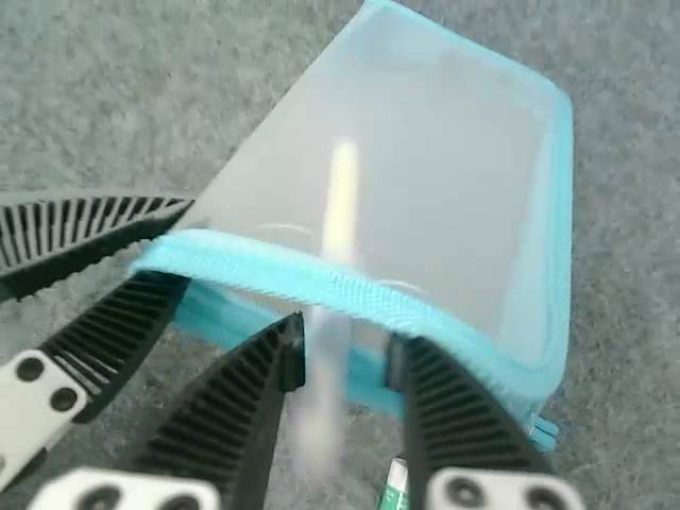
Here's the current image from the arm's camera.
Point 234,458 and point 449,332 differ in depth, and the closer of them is point 234,458.
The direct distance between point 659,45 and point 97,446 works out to 411 millimeters.
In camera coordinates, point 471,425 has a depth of 93 millimeters.
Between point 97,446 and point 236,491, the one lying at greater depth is point 97,446.
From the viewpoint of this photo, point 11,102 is 258 millimeters away.
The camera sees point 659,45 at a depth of 313 millimeters.
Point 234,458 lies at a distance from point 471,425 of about 45 millimeters.
